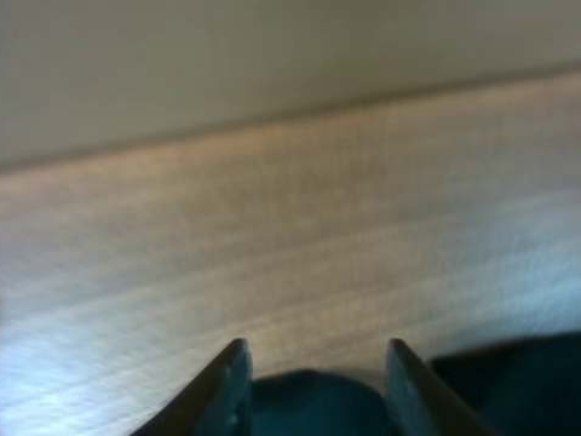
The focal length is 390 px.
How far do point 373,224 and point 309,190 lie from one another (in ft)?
0.170

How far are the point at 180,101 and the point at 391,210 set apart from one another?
6.23 inches

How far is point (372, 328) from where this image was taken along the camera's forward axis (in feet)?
0.841

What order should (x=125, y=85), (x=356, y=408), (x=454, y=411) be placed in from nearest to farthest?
(x=454, y=411)
(x=125, y=85)
(x=356, y=408)

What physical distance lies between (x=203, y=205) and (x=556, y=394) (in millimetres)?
266

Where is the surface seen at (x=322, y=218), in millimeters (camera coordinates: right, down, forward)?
(23, 0, 277)

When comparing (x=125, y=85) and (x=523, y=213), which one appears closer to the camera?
(x=125, y=85)

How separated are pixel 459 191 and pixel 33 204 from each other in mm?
297

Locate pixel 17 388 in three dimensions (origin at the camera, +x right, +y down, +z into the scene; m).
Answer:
(-0.158, 0.099, 0.239)

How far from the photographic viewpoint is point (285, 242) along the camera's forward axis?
27.1cm

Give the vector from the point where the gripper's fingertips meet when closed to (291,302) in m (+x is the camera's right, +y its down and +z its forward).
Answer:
(-0.006, 0.021, 0.164)

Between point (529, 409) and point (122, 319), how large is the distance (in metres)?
0.265

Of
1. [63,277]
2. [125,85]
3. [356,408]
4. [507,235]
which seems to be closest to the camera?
[125,85]

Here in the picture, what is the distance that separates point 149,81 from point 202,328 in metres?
0.149

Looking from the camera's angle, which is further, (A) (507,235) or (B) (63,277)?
(A) (507,235)

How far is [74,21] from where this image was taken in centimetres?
16.9

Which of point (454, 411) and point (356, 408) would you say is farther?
point (356, 408)

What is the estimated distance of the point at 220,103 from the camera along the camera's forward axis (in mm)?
255

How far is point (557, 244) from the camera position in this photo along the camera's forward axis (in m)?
0.279

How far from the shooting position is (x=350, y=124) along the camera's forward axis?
29.9 centimetres

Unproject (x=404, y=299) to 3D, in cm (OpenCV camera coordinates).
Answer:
(7.8, 5.6, 26.3)

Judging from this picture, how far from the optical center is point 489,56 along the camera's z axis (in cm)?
27.5

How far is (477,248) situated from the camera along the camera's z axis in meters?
0.275

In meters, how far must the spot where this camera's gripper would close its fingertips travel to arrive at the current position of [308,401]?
0.162

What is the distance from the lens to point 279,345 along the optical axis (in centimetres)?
25.1

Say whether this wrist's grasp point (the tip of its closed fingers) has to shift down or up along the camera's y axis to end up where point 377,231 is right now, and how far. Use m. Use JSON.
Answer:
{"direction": "up", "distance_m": 0.024}

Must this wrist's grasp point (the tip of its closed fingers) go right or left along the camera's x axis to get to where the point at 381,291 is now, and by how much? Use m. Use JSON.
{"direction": "right", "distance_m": 0.056}
